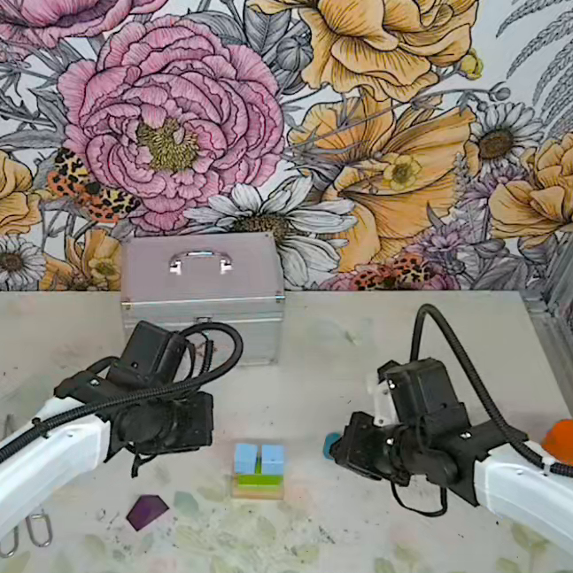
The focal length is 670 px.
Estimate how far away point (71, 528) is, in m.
0.943
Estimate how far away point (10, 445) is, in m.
0.536
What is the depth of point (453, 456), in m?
0.652
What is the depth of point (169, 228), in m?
1.150
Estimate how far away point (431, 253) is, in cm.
120.8
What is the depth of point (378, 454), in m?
0.785
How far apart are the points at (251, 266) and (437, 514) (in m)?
0.485
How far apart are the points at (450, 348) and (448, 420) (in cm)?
8.8
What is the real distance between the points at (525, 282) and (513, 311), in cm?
7.5
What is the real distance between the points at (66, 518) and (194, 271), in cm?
41.6
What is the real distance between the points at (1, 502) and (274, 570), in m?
0.502
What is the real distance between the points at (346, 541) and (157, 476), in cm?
28.6
